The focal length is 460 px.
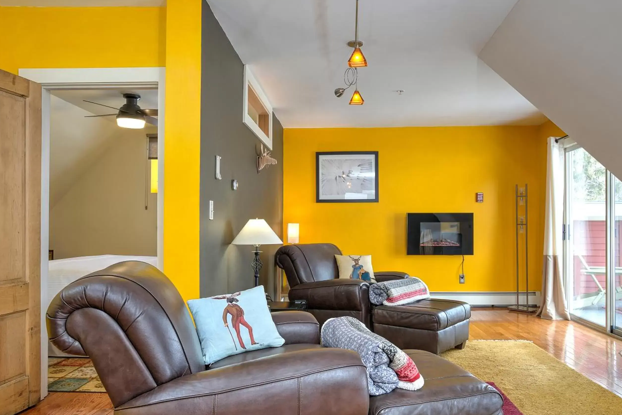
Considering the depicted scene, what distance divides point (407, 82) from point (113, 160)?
475 cm

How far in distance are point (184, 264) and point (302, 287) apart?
1.54m

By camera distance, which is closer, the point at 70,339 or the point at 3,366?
the point at 70,339

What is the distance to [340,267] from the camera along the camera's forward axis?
4943mm

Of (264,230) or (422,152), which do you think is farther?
(422,152)

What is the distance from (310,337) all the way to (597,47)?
2.36 m

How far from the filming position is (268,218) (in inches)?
218

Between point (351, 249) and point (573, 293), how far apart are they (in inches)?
117

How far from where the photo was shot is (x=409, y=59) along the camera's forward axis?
4106mm

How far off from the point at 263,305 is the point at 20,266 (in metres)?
1.63

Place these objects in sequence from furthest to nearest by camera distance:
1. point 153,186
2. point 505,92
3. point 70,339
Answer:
point 153,186 → point 505,92 → point 70,339

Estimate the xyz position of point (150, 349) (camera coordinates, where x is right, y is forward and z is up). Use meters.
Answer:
(-0.53, 1.52, -0.47)

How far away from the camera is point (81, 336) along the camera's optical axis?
1.45 meters

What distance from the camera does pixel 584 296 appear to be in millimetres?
5250

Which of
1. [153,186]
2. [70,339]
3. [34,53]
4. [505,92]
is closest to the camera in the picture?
[70,339]

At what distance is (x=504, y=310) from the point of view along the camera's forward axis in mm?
6166

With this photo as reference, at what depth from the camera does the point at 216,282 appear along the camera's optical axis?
10.8 ft

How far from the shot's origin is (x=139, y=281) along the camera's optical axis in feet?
5.31

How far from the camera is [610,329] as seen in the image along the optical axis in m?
4.58

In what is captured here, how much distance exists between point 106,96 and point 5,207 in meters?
2.69

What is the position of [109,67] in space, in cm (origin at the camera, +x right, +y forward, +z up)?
(-138, 323, 96)

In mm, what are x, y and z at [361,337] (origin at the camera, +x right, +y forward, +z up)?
(207, 1856, -538)

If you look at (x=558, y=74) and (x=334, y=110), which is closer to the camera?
(x=558, y=74)
